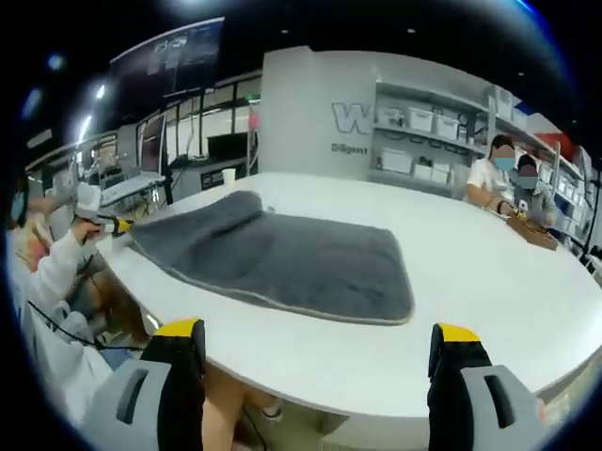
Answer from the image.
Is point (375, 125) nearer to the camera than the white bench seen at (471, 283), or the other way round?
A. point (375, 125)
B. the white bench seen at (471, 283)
B. the white bench seen at (471, 283)
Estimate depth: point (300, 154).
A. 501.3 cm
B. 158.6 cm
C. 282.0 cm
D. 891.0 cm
C. 282.0 cm
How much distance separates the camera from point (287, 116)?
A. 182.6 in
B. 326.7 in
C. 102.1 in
C. 102.1 in
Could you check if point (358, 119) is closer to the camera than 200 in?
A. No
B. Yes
B. Yes
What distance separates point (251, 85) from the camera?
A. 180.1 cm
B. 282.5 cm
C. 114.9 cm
B. 282.5 cm
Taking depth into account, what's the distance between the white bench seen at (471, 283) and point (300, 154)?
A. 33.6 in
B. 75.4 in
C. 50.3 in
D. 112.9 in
D. 112.9 in
